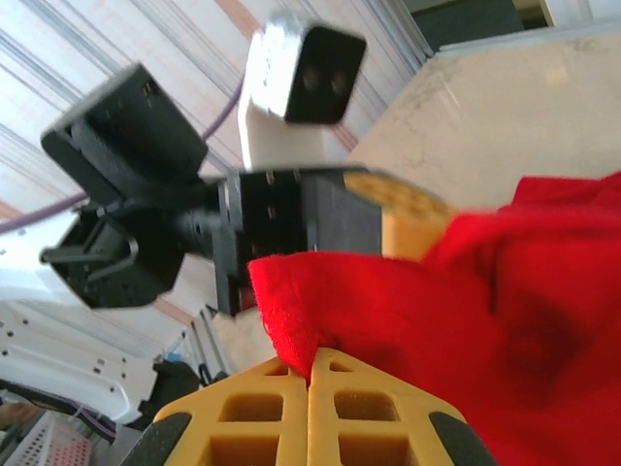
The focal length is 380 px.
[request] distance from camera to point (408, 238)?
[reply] 0.133 m
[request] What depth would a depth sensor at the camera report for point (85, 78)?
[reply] 0.621 m
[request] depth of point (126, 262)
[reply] 0.237 m
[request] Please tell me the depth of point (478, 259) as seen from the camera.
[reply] 0.133 m
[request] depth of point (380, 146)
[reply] 0.723 m
